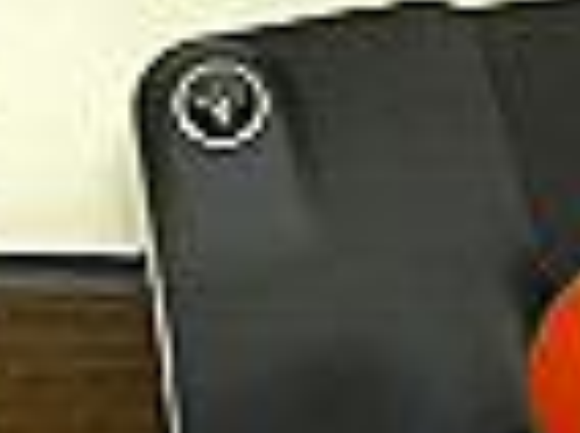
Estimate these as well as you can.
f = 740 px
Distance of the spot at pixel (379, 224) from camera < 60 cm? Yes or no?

yes

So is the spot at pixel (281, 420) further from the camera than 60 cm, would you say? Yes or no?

no

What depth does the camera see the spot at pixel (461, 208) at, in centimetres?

43.8 cm

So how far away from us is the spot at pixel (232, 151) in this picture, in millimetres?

449 mm

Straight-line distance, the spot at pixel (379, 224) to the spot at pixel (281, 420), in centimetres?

12.1 cm

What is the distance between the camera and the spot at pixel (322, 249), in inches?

17.1 in

